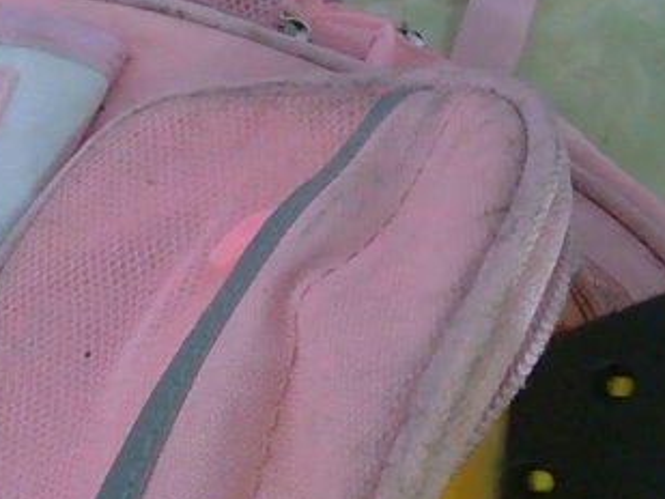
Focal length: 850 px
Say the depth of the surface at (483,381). 9.2 centimeters
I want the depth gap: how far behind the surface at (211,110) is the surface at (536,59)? 13.9 centimeters
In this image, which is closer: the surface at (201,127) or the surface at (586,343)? the surface at (586,343)
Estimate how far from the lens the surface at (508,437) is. 12.0 centimeters
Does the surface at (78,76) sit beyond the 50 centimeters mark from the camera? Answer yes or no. no
